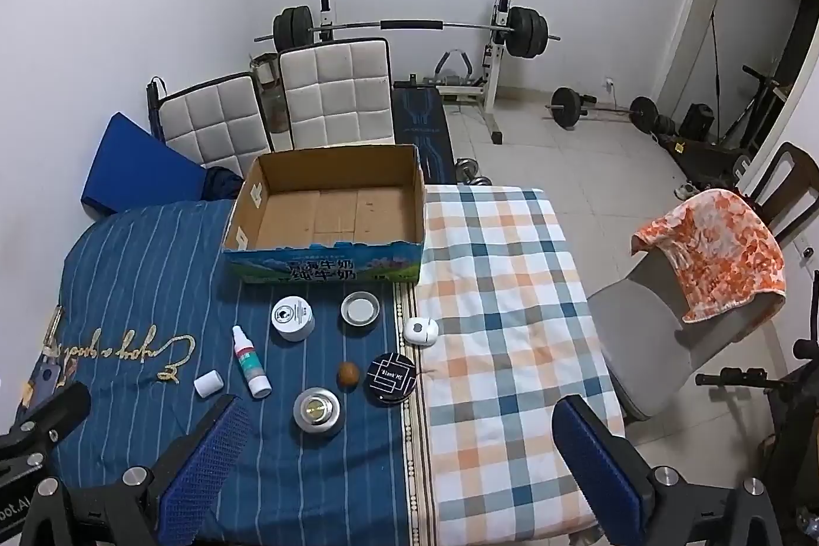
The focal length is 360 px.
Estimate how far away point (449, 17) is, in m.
1.745
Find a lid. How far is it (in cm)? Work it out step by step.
Position in the image: (391, 373)
Edge pixels: (390, 352), (390, 403)
Span in the image = 403 - 352 = 51 px
True span: about 7.7 cm
Depth = focal length * true span / span in the image = 360 * 7.7 / 51 = 54.4 cm
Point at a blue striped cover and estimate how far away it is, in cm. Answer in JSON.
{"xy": [139, 269], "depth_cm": 63.2}
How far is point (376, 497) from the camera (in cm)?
44.8
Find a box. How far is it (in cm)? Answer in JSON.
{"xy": [329, 213], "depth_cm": 72.1}
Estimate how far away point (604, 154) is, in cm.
201.4
